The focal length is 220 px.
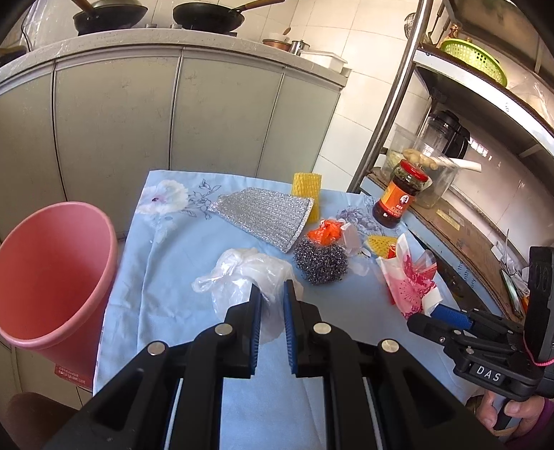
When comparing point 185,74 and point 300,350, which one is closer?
point 300,350

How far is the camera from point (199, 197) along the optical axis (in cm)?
30.9

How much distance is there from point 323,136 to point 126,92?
918 mm

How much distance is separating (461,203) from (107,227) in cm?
100.8

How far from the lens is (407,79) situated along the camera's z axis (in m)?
0.39

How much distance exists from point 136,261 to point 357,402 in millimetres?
230

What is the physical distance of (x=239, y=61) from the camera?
57.4cm

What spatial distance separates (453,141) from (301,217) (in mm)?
609

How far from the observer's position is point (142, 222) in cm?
24.1

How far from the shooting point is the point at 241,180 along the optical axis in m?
0.37

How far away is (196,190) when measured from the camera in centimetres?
32.0

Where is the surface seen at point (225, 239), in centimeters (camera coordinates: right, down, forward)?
(-6.4, 1.8, 27.1)

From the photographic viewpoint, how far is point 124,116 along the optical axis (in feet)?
1.55

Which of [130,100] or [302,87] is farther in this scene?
[302,87]

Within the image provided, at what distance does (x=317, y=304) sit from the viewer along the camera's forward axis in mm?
234

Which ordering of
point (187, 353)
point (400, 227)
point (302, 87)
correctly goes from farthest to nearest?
1. point (302, 87)
2. point (400, 227)
3. point (187, 353)

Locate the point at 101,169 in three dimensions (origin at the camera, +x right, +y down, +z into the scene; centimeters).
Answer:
(-54.9, -18.0, 51.7)
